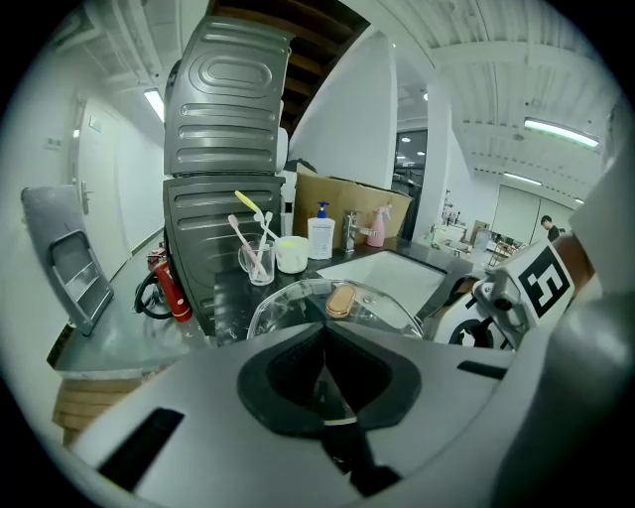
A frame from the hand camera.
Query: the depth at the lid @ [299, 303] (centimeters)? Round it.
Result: 31 centimeters.
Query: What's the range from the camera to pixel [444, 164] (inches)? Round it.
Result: 47 inches.
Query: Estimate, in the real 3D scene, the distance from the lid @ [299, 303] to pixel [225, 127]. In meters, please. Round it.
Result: 0.70 meters.
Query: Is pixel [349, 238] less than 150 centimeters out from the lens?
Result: Yes.
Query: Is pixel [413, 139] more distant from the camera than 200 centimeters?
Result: Yes.
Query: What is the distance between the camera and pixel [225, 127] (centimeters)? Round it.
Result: 43 centimeters.
